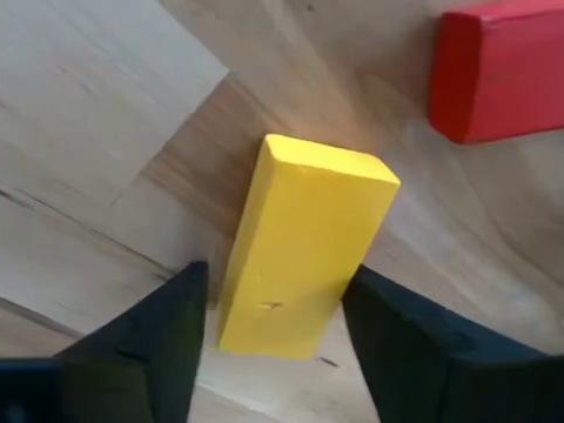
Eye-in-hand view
lateral correction for the red block located at (519, 84)	Right
Vertical end effector aim correction toward the yellow block located at (323, 188) (wrist cam)	Up
the yellow block located at (323, 188) sideways distance from gripper	Right: 0.7 cm
